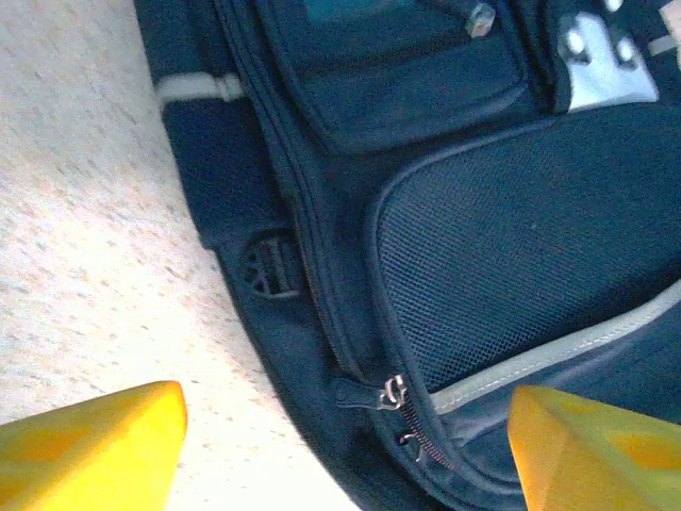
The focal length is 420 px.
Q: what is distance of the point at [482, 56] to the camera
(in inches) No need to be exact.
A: About 8 inches
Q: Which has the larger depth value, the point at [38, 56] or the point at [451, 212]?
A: The point at [38, 56]
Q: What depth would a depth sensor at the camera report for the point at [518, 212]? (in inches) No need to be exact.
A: About 8 inches
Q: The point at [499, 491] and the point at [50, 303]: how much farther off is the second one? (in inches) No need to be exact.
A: About 2 inches
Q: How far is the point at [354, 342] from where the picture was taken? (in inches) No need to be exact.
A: About 8 inches
